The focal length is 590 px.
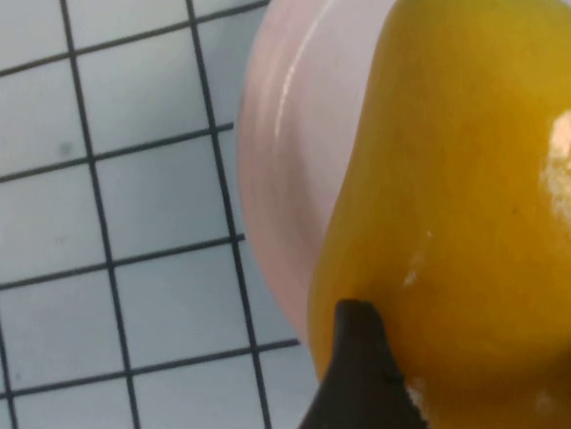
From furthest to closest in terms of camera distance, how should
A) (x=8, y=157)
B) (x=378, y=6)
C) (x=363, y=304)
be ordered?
(x=8, y=157), (x=378, y=6), (x=363, y=304)

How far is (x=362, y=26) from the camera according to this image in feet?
0.699

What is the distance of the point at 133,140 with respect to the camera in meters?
0.227

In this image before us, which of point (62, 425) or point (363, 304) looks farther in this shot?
point (62, 425)

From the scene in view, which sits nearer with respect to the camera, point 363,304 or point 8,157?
point 363,304

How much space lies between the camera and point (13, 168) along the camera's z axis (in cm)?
23.3

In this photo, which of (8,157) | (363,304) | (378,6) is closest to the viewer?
(363,304)

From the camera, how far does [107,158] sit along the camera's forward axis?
22.8cm

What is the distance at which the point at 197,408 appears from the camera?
0.708 ft

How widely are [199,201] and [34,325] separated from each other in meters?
0.080

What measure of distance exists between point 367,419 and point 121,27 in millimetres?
200

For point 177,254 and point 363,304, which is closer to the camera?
point 363,304

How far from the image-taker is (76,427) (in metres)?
0.222

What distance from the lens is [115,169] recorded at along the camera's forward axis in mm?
227

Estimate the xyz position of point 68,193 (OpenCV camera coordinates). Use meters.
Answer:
(-0.083, -0.008, 0.229)

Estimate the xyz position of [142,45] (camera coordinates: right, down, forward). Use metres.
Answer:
(-0.054, -0.064, 0.229)

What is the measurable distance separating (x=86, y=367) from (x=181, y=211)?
6.9cm

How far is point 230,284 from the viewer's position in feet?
0.713

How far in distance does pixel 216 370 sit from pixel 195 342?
13 millimetres

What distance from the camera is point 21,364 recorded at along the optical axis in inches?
8.93

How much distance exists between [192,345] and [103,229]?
0.183 feet

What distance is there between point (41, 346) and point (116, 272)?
40 mm

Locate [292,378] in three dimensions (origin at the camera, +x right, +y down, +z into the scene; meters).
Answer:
(0.003, 0.059, 0.211)
